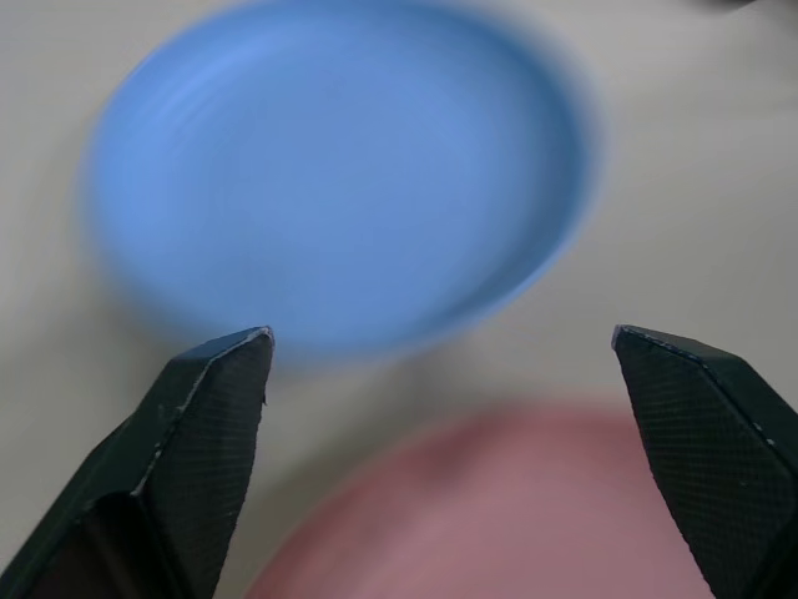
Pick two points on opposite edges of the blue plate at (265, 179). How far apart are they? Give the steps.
True span: about 18.9 cm
Endpoints: (90, 179), (591, 179)
Span in pixels = 591 - 90 = 501 px
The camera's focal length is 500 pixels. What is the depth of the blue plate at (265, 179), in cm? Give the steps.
Distance from the camera = focal length * true span / span in pixels = 500 * 18.9 / 501 = 18.9 cm
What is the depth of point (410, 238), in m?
0.181
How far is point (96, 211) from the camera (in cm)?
17.8
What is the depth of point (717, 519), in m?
0.070
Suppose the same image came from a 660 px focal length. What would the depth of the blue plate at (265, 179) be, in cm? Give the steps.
Distance from the camera = focal length * true span / span in pixels = 660 * 18.9 / 501 = 24.9 cm
